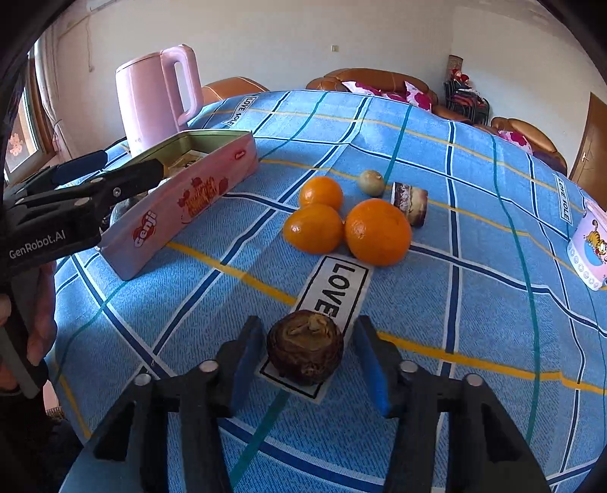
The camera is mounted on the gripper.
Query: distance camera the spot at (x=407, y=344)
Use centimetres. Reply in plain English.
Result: Along the camera's viewing axis, the spot at (x=407, y=344) is 11.5 cm out.
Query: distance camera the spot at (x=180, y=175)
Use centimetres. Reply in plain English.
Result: Along the camera's viewing axis, the spot at (x=180, y=175) is 16.6 cm out.
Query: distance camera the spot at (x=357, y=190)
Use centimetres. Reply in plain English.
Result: Along the camera's viewing axis, the spot at (x=357, y=190) is 21.6 cm out.
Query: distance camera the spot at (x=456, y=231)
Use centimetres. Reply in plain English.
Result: Along the camera's viewing axis, the spot at (x=456, y=231) is 17.6 cm out.
